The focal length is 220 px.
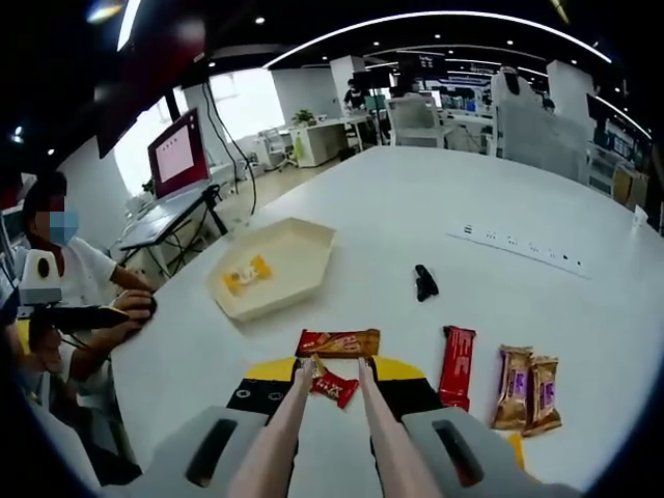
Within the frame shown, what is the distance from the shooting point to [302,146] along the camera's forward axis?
3.515m

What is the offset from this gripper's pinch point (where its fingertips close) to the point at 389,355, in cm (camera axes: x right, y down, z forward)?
(4.2, 4.3, 6.9)

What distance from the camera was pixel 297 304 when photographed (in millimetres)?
274

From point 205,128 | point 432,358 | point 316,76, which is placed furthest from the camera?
point 316,76

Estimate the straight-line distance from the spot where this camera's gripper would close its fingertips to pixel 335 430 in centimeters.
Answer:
9.8

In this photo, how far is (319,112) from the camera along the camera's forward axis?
5.063m

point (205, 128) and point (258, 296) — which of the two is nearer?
point (258, 296)

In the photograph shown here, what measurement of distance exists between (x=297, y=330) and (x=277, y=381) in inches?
6.85

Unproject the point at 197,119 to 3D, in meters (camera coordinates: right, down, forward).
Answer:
(-0.377, -0.375, 0.425)

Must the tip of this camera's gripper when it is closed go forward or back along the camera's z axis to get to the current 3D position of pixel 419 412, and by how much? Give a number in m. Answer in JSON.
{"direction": "back", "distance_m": 0.071}

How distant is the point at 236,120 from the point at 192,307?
497.9 centimetres

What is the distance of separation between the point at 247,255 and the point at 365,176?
396 mm

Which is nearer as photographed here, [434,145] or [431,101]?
[431,101]

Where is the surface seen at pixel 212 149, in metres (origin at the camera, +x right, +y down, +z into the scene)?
(-2.526, -2.188, 3.595)

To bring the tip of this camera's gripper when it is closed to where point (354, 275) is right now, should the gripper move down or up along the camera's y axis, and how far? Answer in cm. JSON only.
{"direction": "up", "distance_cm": 3.0}

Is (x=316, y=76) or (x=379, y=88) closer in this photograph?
(x=379, y=88)

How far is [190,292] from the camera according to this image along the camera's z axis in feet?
1.120

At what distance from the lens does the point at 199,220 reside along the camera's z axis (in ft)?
7.629

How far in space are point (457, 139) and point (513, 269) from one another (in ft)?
7.317

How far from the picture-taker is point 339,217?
431 mm

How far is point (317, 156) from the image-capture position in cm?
363.3

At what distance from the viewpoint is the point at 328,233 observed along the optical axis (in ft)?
1.113

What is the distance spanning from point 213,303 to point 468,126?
105.37 inches

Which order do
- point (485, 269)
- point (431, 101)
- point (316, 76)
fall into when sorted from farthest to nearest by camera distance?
point (316, 76), point (431, 101), point (485, 269)

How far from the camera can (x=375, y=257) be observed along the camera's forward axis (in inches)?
12.40

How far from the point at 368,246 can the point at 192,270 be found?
36.7 cm

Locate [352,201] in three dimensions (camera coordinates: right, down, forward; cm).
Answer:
(3.7, -12.1, 47.5)
